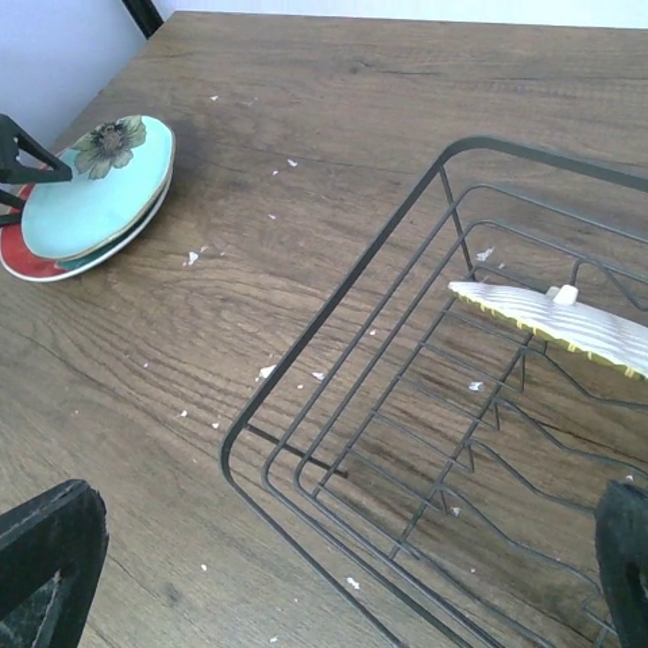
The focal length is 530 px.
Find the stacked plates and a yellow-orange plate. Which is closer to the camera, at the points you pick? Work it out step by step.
Stacked plates: pixel (101, 203), depth ≈ 56.4 cm
Yellow-orange plate: pixel (614, 336), depth ≈ 20.5 cm
Depths: 20.5 < 56.4
Closer to the camera: yellow-orange plate
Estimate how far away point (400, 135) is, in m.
0.513
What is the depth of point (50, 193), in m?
0.583
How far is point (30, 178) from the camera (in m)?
0.506
